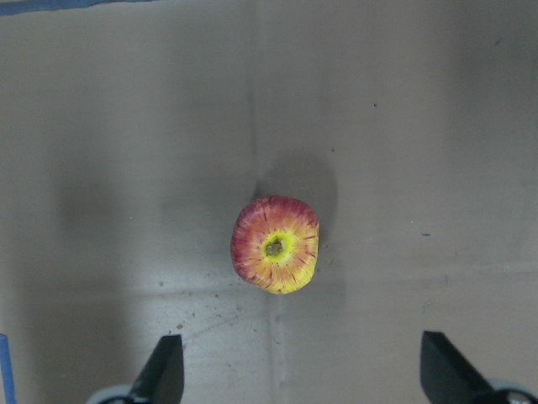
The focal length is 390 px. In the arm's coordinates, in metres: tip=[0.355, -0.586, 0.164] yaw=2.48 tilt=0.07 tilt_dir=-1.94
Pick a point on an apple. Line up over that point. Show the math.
Apple: pixel (273, 247)
Going straight down, the gripper lands at: (293, 284)
Error right in the picture ≈ -0.013 m
Error up in the picture ≈ 0.025 m
Picture right, in the arm's axes = (cos(yaw), sin(yaw)) = (cos(2.48), sin(2.48)) = (-0.789, 0.614)
Picture up, in the arm's axes = (-sin(yaw), cos(yaw)) = (-0.614, -0.789)
Move = error right × picture right + error up × picture up = -0.013 × (-0.789, 0.614) + 0.025 × (-0.614, -0.789) = (-0.005, -0.028) m
Goal = tip + move = (0.355, -0.586) + (-0.005, -0.028) = (0.350, -0.614) m
Distance to move = √((-0.005)² + (-0.028)²) = 0.028 m
Lined up before moving (within 0.02 m)? 0.028 ≥ 0.02, so no
